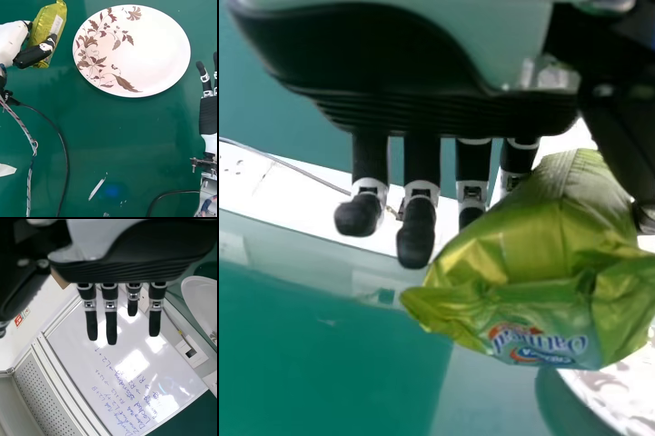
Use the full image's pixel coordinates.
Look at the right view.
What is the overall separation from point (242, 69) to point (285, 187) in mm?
211

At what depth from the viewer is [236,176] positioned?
0.420m

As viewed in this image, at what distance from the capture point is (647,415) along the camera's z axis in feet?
0.504

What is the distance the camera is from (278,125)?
46.9 cm

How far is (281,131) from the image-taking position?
0.470 m

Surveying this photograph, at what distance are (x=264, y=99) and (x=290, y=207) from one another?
182 millimetres

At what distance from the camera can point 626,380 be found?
7.72 inches

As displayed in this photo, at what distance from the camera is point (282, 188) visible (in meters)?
0.426

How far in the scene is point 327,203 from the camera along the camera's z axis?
427 mm

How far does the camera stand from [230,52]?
454mm

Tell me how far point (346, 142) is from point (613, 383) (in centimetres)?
43.0

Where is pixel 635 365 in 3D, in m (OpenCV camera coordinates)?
(0.144, 0.110, 0.223)

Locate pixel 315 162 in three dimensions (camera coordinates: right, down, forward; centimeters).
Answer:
(-16.8, -7.6, 47.3)

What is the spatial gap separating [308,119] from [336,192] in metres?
0.126

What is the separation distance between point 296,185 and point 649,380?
1.393ft

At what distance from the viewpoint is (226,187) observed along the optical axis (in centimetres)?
40.7

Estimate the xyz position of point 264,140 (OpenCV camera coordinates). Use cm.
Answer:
(-24.7, -10.9, 46.6)

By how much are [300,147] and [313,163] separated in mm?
31
